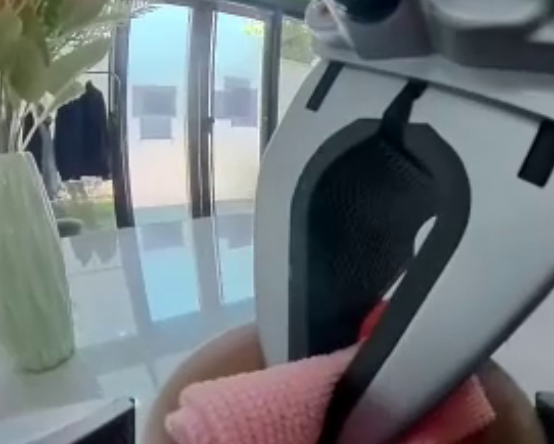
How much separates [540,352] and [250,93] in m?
3.64

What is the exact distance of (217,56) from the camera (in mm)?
3174

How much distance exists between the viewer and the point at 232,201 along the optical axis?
11.770 feet

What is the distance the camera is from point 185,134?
3196mm

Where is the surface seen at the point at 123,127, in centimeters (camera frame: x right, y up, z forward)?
(-147.9, 90.2, 290.4)

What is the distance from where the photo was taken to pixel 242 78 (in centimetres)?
335.3

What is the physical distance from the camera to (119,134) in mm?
2897

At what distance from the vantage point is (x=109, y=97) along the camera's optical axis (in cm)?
275.9

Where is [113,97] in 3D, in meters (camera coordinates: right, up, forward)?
(-1.557, 1.169, 2.790)

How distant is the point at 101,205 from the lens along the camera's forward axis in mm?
2954

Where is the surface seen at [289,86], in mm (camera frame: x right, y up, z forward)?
(105, 1624, 3627)

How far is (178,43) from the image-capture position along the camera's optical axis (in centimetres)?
297.0

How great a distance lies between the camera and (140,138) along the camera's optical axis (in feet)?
9.84

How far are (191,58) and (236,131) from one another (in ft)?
2.94
